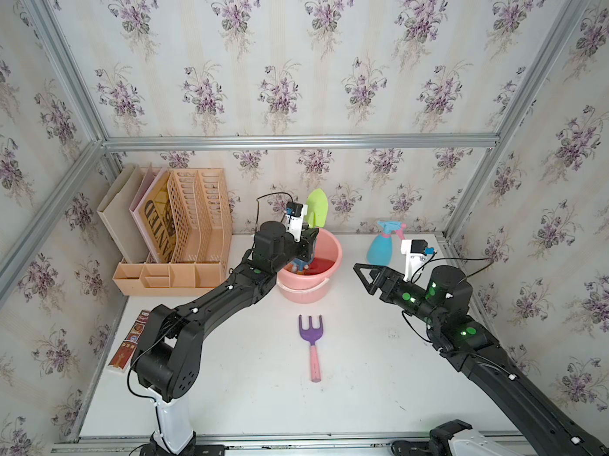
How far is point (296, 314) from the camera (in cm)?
101.3
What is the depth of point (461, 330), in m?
0.551
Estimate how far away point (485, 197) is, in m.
1.079
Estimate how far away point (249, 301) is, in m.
0.644
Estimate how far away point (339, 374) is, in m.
0.880
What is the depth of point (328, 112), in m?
0.936
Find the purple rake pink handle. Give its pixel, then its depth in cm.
(312, 333), 95.4 cm
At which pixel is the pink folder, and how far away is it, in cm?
(151, 179), 95.0 cm
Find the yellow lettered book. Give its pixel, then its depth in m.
(153, 213), 0.949 m
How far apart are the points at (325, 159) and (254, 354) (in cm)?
66.0
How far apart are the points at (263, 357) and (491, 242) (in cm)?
83.6
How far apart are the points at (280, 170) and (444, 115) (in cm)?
51.9
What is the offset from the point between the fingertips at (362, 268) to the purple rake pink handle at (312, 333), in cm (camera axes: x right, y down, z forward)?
-9.8, 19.9, 22.0
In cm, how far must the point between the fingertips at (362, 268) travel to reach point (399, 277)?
11.2
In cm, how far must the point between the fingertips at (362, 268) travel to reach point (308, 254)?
13.2
